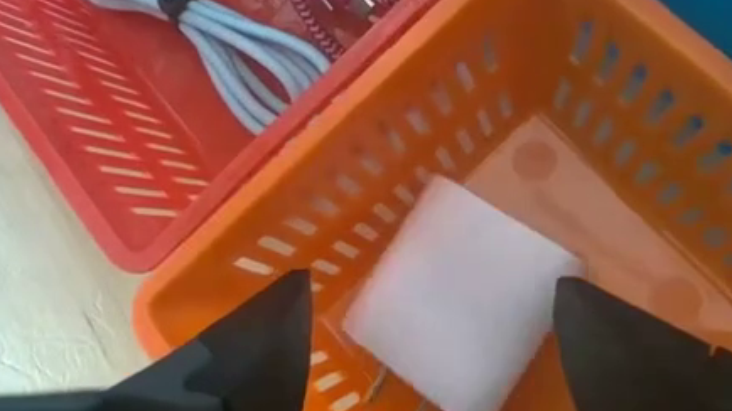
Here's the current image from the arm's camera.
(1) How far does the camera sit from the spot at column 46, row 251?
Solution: approx. 19.1 centimetres
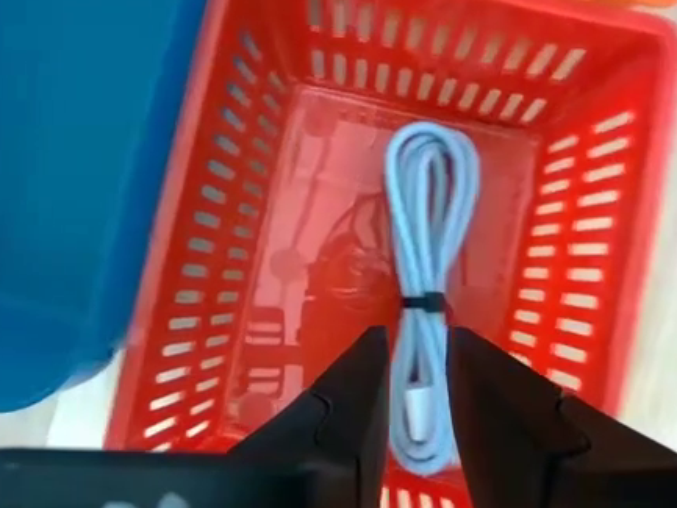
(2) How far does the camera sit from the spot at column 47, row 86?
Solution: approx. 17.7 centimetres
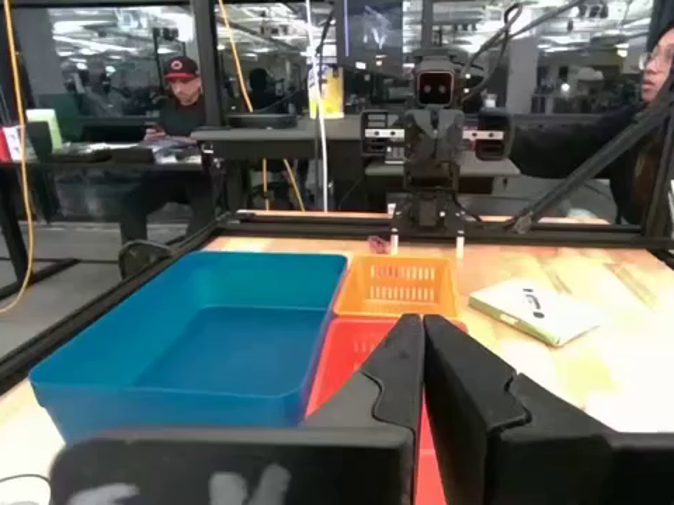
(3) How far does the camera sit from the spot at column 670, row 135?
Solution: approx. 62.3 centimetres
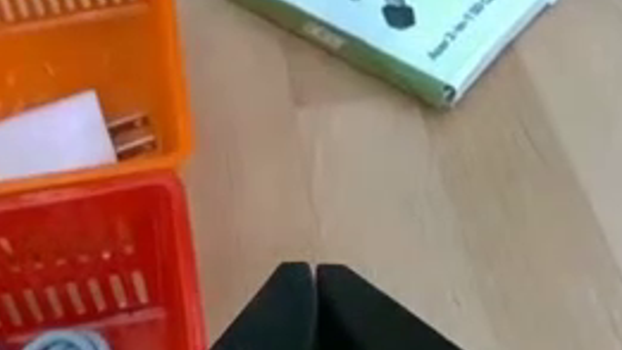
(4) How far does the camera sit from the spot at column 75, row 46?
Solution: approx. 32.8 centimetres
